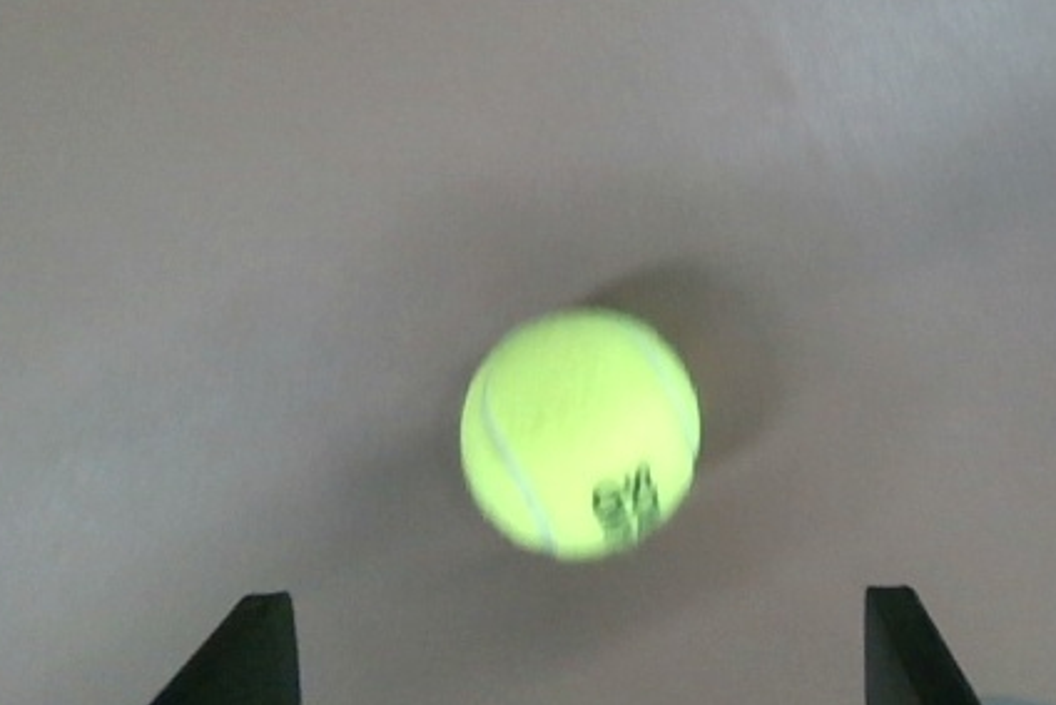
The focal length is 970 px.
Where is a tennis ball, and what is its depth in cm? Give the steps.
Location: (581, 414)
Edges: (580, 310), (580, 559)
Span in the image = 559 - 310 = 249 px
Physical span ~ 6.8 cm
Depth = focal length * physical span / span in the image = 970 * 6.8 / 249 = 26.5 cm
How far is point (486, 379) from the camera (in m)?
0.261
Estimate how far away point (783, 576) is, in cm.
31.0
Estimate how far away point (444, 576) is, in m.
0.320
